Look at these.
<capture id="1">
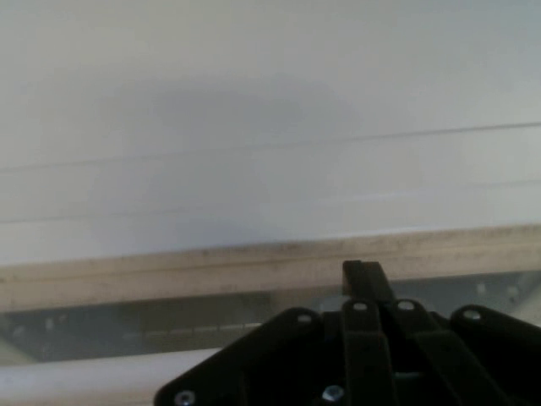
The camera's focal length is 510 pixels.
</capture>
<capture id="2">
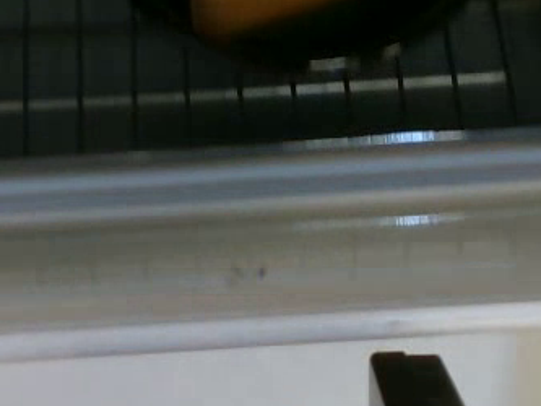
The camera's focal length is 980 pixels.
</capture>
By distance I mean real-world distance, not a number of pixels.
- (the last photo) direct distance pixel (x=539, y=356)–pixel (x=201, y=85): 20.0 centimetres.
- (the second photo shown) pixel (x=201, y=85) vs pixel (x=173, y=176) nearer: Pixel (x=173, y=176).
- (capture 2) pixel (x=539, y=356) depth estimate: 43.4 centimetres.
